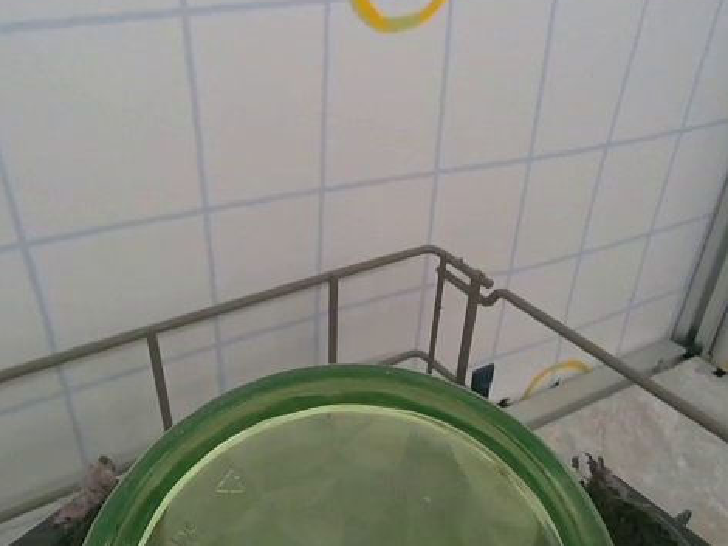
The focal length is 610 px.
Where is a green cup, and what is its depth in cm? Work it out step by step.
Position in the image: (346, 534)
Edges: (96, 518), (600, 518)
Size in pixels = 600 - 96 = 504 px
True size ~ 6.6 cm
Distance from the camera = focal length * true size / size in pixels = 610 * 6.6 / 504 = 8.0 cm
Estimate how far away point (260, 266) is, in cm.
31.9
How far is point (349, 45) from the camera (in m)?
0.286
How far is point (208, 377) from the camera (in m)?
0.335
